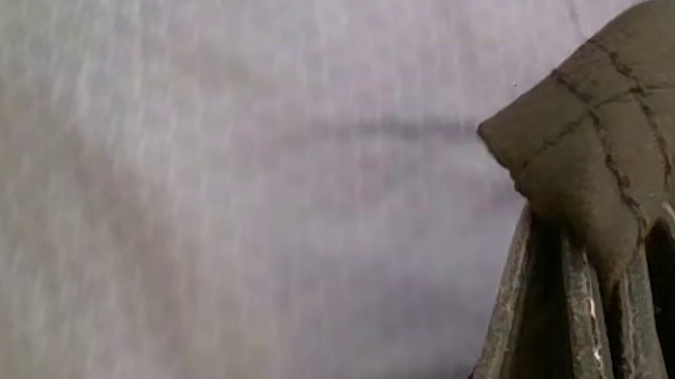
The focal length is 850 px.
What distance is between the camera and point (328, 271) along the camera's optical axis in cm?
21.9

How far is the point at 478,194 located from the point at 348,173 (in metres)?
0.037

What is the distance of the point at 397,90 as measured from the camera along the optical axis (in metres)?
0.235

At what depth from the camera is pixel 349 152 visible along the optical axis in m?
0.228

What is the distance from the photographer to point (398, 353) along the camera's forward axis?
0.220 meters

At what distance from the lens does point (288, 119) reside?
226 mm

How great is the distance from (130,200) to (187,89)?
0.099ft

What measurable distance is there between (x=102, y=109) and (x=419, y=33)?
0.083 m

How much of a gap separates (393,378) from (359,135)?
64 millimetres

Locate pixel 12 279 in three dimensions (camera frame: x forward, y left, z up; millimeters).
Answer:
(218, 74, -21)

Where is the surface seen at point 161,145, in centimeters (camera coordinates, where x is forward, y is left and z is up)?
(21.9, 4.1, 1.0)

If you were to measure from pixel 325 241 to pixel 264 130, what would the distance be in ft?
0.104

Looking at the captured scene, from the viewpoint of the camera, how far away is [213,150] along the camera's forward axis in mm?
221

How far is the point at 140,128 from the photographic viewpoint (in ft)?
0.718

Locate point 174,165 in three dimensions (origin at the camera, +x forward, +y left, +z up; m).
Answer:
(0.219, 0.038, 0.006)

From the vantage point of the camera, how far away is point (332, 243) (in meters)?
0.221

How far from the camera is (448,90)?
239mm

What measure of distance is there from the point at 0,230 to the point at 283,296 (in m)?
0.066
